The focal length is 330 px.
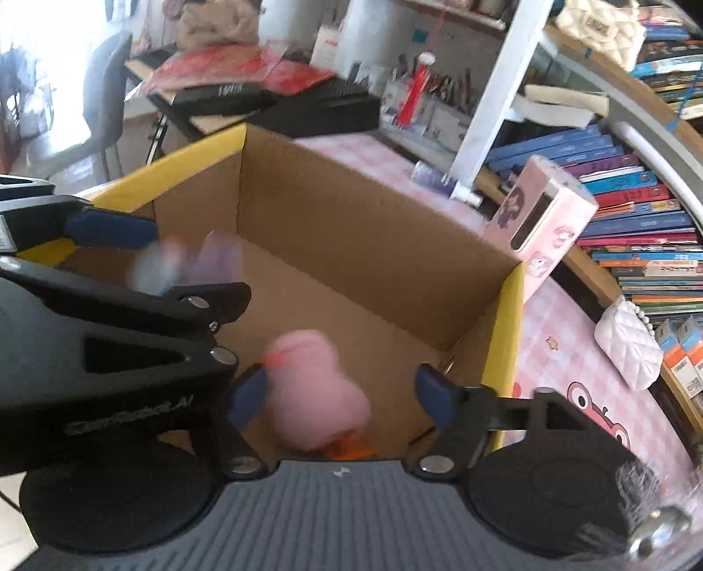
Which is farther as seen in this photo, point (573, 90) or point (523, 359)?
point (573, 90)

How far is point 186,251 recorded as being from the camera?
0.824 feet

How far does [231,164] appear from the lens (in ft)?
0.802

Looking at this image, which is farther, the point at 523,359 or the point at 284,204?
the point at 523,359

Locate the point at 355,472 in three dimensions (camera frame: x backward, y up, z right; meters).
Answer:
(-0.055, -0.034, 0.003)

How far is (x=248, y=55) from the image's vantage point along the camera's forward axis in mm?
633

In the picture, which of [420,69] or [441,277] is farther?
[420,69]

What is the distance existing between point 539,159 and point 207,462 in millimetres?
330

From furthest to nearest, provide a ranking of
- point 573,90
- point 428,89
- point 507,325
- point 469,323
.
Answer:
point 428,89, point 573,90, point 469,323, point 507,325

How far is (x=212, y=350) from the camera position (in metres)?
0.073

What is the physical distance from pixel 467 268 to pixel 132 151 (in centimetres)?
214.7

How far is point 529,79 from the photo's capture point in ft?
1.283

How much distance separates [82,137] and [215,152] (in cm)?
130.6

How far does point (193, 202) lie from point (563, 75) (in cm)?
71.7

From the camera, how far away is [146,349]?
6.0 centimetres

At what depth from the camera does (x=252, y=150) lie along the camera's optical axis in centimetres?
24.4

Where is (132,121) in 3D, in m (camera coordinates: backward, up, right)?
(-1.841, 1.282, -1.558)

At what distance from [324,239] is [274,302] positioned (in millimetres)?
68

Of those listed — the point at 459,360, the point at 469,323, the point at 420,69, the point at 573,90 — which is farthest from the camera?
the point at 420,69

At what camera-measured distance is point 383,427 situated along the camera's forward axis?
8.79 inches

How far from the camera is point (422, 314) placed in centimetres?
26.3

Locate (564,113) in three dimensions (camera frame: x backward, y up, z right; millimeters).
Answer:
(-344, 264, 330)

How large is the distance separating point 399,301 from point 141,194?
21.0 centimetres
